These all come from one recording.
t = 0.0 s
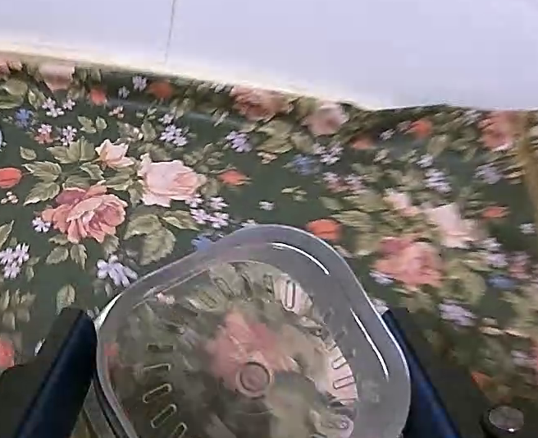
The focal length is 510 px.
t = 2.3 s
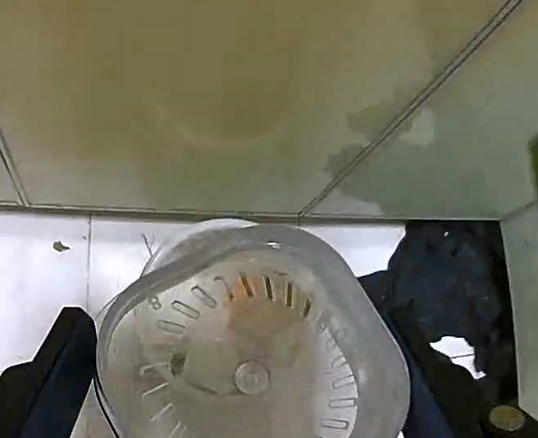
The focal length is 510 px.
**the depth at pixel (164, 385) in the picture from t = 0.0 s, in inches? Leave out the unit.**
3

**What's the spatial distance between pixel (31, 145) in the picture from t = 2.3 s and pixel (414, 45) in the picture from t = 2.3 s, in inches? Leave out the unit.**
13

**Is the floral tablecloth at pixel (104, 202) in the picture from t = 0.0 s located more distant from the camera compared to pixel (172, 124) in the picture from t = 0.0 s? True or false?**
false

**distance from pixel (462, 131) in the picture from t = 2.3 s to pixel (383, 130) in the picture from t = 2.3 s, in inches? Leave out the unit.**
3

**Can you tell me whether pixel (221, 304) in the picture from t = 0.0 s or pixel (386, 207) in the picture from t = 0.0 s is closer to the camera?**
pixel (221, 304) in the picture from t = 0.0 s

